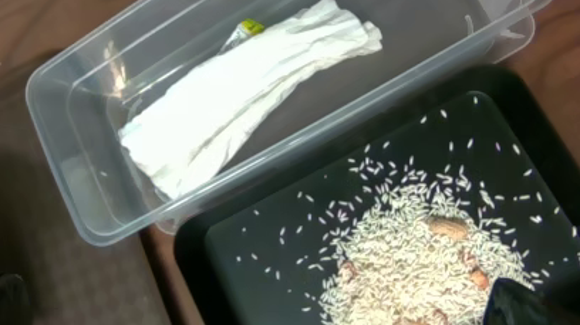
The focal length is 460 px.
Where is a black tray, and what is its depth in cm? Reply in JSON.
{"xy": [250, 303], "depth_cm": 36.5}
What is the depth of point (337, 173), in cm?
35.6
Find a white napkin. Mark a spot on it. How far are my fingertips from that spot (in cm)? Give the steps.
Where the fingertips would meet: at (250, 319), depth ~ 9.5 cm
White napkin: at (185, 136), depth ~ 35.0 cm
Ahead = object depth - fingertip depth = 35.0 - 9.5 = 25.5 cm
Right of the fingertips ~ -5.0 cm
Down from the fingertips ~ -4.5 cm
Total distance = sqrt(ahead**2 + right**2 + down**2) = sqrt(25.5**2 + (-5.0)**2 + (-4.5)**2) = 26.4 cm
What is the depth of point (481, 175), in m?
0.330
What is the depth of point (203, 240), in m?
0.376
